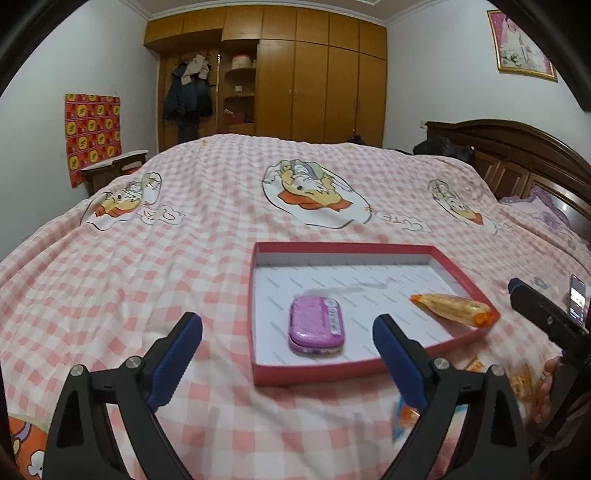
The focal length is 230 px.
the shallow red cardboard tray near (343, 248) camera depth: 29.9 cm
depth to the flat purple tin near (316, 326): 18.5 cm
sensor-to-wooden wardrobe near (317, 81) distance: 205.3 cm
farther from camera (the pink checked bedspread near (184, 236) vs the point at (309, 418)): the pink checked bedspread near (184, 236)
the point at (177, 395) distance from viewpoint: 12.9 cm
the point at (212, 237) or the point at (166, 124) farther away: the point at (166, 124)
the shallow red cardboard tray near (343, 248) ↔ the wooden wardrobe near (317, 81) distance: 265.4 cm
